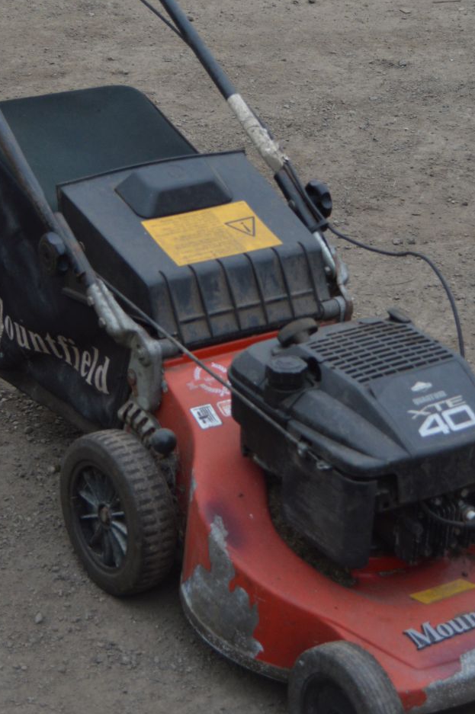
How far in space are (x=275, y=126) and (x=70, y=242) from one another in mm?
2531

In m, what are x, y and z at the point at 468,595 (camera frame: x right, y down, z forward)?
(0.48, 0.49, 2.96)

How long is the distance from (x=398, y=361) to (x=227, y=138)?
9.52 feet

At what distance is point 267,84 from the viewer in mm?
6081

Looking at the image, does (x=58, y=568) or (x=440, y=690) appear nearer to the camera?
(x=440, y=690)

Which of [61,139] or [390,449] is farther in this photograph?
[61,139]

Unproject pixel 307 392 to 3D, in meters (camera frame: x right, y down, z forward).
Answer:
(0.14, 0.07, 2.92)

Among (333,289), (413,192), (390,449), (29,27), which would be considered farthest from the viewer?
(29,27)

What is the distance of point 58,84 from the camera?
593cm

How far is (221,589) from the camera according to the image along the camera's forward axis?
10.1 ft

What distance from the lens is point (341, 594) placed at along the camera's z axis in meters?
2.96

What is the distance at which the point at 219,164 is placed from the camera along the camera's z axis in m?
3.65

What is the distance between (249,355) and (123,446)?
1.34 feet

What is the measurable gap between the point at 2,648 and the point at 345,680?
3.08 feet

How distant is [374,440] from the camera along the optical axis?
2.78 metres

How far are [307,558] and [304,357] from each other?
442 millimetres

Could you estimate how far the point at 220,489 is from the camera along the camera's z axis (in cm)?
314

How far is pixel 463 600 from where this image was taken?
295 cm

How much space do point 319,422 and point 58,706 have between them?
0.89m

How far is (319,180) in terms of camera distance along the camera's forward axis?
5402 millimetres

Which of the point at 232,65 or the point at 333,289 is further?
the point at 232,65

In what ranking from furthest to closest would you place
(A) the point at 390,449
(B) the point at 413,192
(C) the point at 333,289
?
(B) the point at 413,192 → (C) the point at 333,289 → (A) the point at 390,449

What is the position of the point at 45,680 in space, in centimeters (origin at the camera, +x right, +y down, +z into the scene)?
(-43, 72, 322)
